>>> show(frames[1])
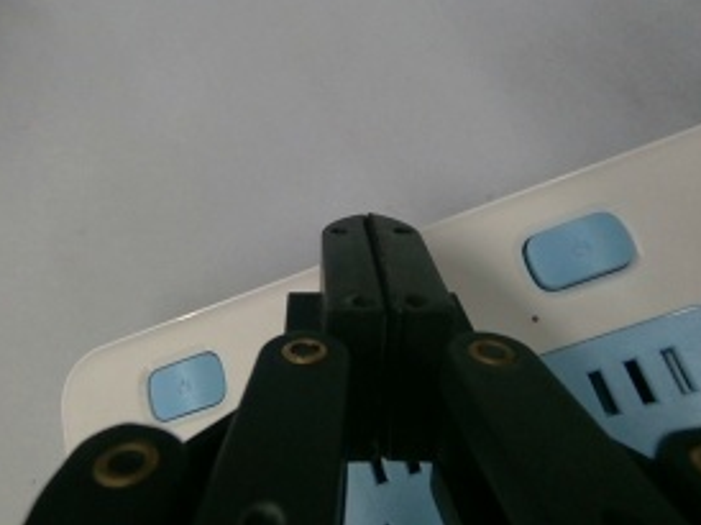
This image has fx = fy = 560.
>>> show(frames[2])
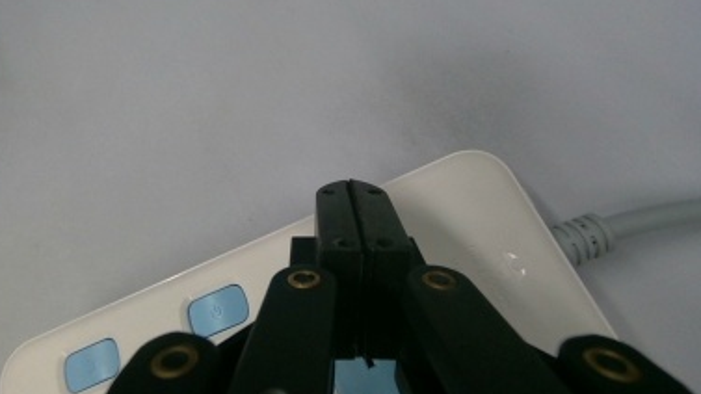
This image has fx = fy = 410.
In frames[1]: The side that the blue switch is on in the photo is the right.
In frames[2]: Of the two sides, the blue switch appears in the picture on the left.
